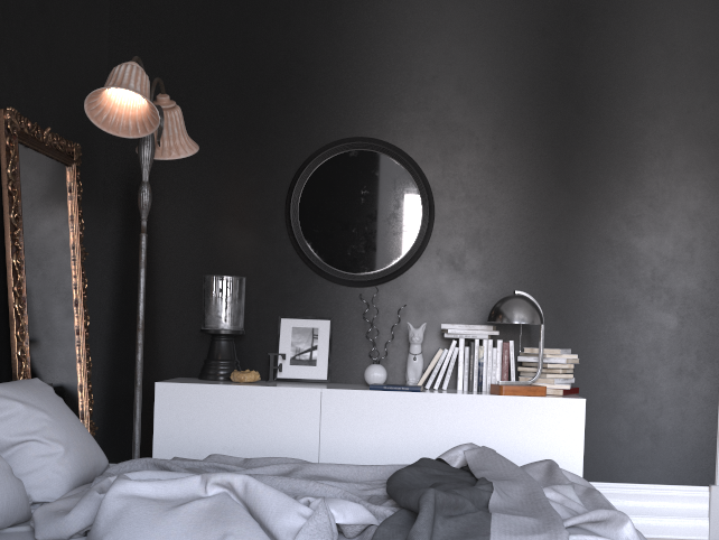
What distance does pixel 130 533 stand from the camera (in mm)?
2476

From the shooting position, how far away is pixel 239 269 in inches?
246

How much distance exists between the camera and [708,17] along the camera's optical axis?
20.2 feet

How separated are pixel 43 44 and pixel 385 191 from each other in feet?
6.86

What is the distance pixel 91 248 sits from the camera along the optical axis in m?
6.11

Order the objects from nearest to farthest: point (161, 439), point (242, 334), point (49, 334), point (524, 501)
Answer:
1. point (524, 501)
2. point (49, 334)
3. point (161, 439)
4. point (242, 334)

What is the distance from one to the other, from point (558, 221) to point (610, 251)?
14.8 inches

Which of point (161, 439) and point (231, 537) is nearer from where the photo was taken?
point (231, 537)

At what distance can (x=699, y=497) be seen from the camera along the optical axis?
5961 millimetres

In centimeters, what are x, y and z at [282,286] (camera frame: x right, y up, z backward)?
(-47, -10, -622)

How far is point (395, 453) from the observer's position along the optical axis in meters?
5.46

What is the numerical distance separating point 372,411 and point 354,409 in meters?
0.10

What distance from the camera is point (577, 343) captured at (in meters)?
6.09

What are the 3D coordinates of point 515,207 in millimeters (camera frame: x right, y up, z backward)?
(970, 384, -6158)

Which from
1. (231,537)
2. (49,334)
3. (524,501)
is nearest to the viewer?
(231,537)

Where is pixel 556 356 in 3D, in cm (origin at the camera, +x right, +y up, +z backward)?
(115, -50, -572)

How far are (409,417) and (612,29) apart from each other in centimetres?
273

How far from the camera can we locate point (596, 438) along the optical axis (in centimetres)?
604

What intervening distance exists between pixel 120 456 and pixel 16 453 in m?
2.93

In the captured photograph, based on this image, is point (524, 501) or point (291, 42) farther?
point (291, 42)

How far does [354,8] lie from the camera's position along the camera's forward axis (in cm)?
629

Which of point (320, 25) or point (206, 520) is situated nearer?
point (206, 520)

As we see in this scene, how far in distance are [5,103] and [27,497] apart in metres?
2.42
